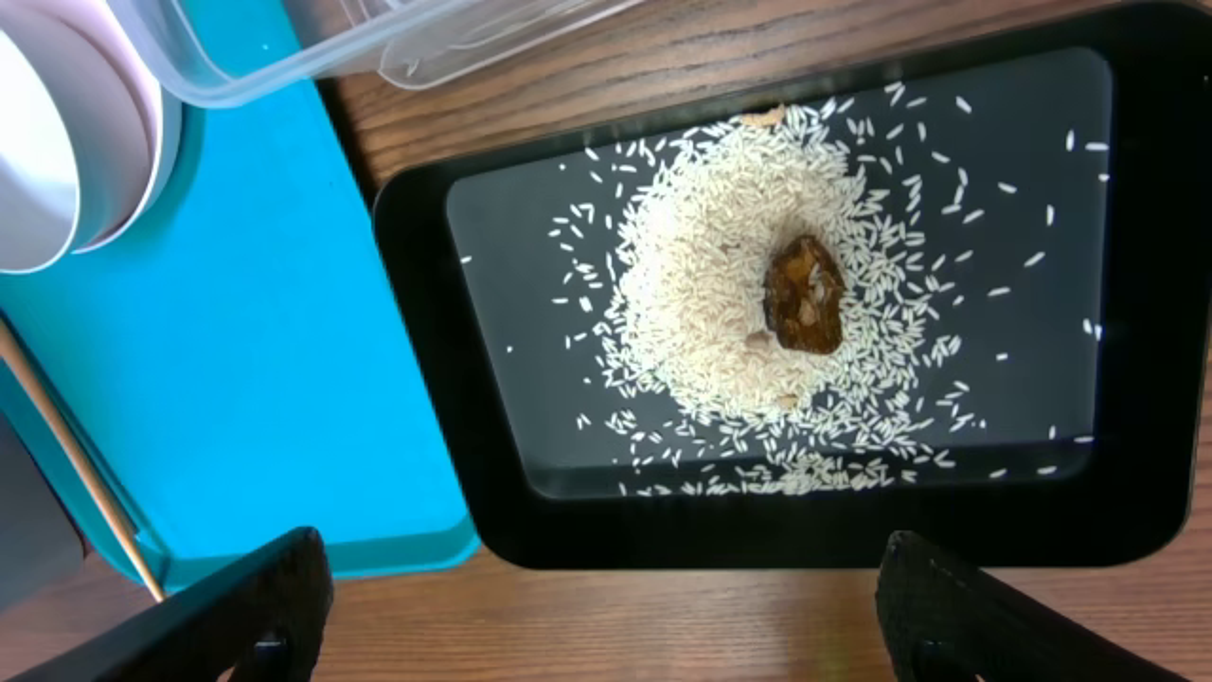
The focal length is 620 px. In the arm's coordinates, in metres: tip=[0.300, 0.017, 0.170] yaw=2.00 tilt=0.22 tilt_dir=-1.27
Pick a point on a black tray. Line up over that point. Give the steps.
Black tray: at (1095, 514)
Going straight down, the gripper lands at: (695, 264)
Error right in the image ≈ 0.162 m
Error up in the image ≈ -0.086 m
Image right, in the arm's axes = (cos(yaw), sin(yaw)) = (cos(2.00), sin(2.00)) = (-0.416, 0.909)
Image up, in the arm's axes = (-sin(yaw), cos(yaw)) = (-0.909, -0.416)
Move = error right × image right + error up × image up = 0.162 × (-0.416, 0.909) + (-0.086) × (-0.909, -0.416) = (0.011, 0.183) m
Target = tip + move = (0.300, 0.017) + (0.011, 0.183) = (0.311, 0.200) m
Length of the move = √(0.011² + 0.183²) = 0.183 m
Lined up before the move (within 0.02 m)? 0.183 ≥ 0.02, so no
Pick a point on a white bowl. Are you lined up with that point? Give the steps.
White bowl: at (72, 139)
Going straight down, the gripper lands at: (695, 264)
Error right in the image ≈ -0.245 m
Error up in the image ≈ 0.047 m
Image right, in the arm's axes = (cos(yaw), sin(yaw)) = (cos(2.00), sin(2.00)) = (-0.416, 0.909)
Image up, in the arm's axes = (-sin(yaw), cos(yaw)) = (-0.909, -0.416)
Move = error right × image right + error up × image up = -0.245 × (-0.416, 0.909) + 0.047 × (-0.909, -0.416) = (0.059, -0.242) m
Target = tip + move = (0.300, 0.017) + (0.059, -0.242) = (0.359, -0.225) m
Length of the move = √(0.059² + (-0.242)²) = 0.249 m
Lined up (within 0.02 m)? 0.249 ≥ 0.02, so no
